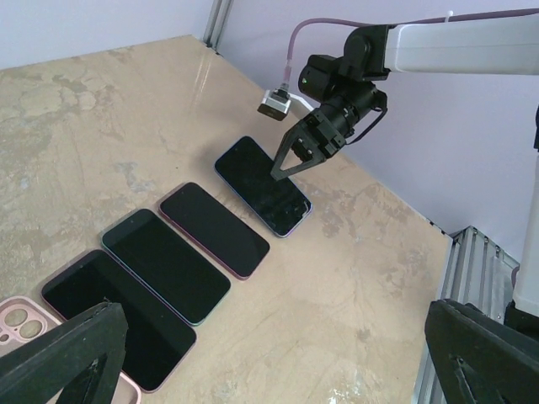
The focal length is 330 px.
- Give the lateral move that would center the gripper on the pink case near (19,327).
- 0.223 meters to the left
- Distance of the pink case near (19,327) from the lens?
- ~0.286 meters
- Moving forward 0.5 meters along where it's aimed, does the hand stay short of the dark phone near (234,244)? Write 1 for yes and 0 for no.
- 0
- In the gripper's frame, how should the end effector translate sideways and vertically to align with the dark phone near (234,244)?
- 0.051 meters to the left and 0.161 meters down
